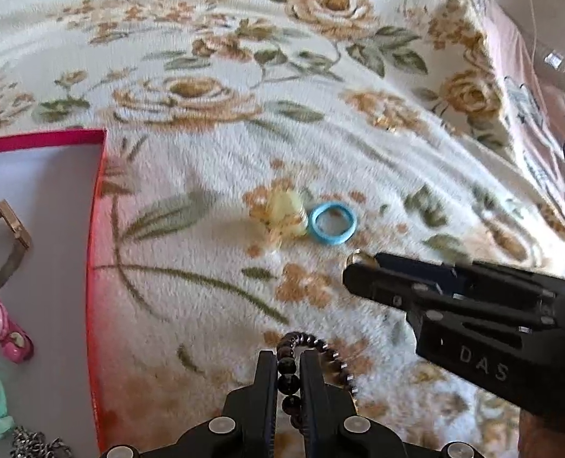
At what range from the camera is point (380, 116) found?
1.353 feet

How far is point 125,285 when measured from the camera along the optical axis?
0.582ft

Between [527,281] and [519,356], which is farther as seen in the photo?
[527,281]

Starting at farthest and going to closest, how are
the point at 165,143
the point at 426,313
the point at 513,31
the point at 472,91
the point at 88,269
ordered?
the point at 513,31
the point at 472,91
the point at 165,143
the point at 88,269
the point at 426,313

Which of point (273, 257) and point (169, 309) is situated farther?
point (273, 257)

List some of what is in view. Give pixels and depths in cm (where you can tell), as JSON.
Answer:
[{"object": "red box", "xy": [57, 258], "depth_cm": 17.1}, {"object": "ring", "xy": [358, 258]}, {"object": "black bead bracelet", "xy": [331, 352]}]

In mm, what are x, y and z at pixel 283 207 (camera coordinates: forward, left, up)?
(216, 0, 14)

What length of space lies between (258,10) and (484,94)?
45.1cm

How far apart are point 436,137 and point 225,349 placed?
1.385ft

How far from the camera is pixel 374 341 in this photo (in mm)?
190

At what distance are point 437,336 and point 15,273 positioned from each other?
8.89 inches

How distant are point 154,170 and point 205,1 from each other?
1.230ft

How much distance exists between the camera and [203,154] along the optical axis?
0.26 m

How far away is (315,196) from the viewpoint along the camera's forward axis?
0.885 ft

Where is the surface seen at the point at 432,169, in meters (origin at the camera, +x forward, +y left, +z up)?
(0.355, -0.171, 0.073)

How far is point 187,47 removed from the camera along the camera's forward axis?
389 millimetres

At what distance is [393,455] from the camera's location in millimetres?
60

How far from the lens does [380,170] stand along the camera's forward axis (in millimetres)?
317
